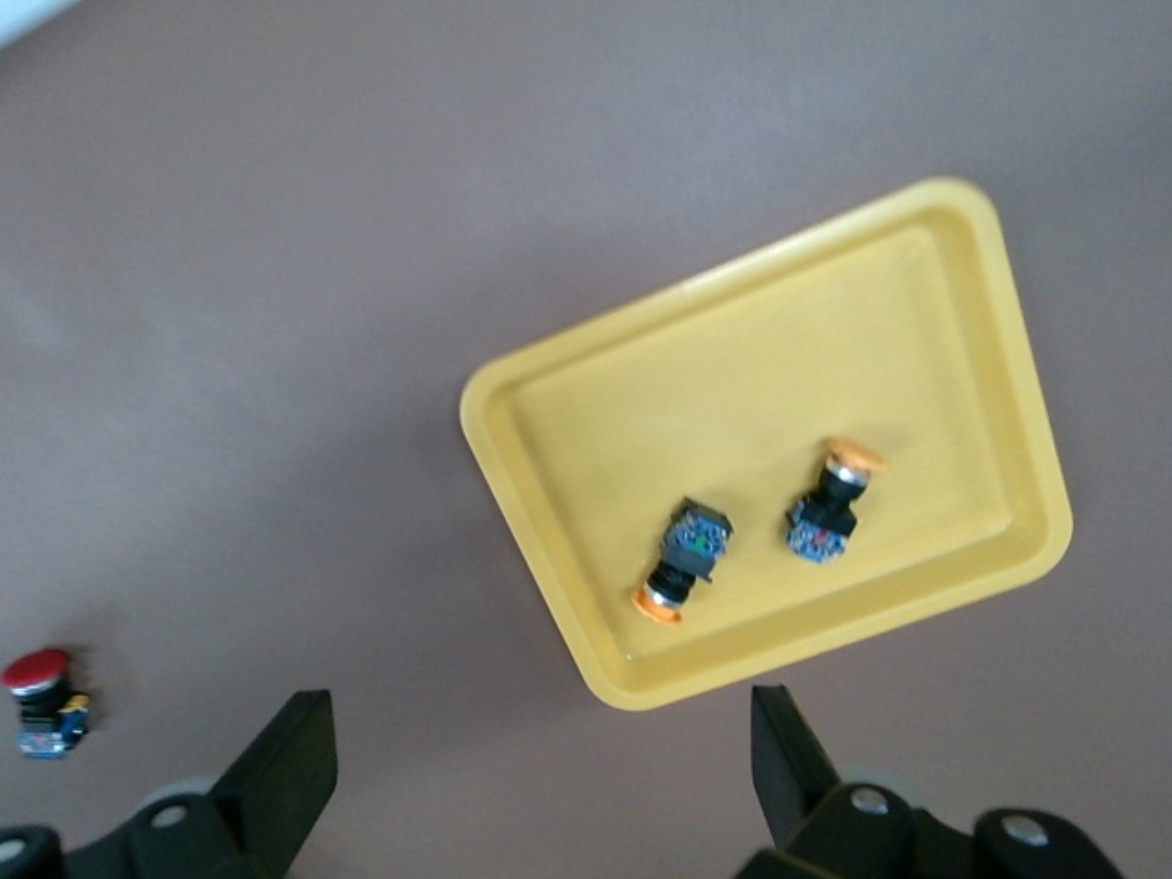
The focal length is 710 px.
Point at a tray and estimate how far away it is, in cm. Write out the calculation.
Pixel: (605, 460)
Edge pixels: (529, 567), (1031, 358)
Apparent size = √((1031 - 529)² + (567 - 358)²) = 544 px
Physical size ≈ 33.1 cm
Distance = focal length × physical size / apparent size = 710 × 33.1 / 544 = 43.2 cm
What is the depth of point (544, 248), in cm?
43.3
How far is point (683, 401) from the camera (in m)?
0.458
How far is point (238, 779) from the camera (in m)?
0.115
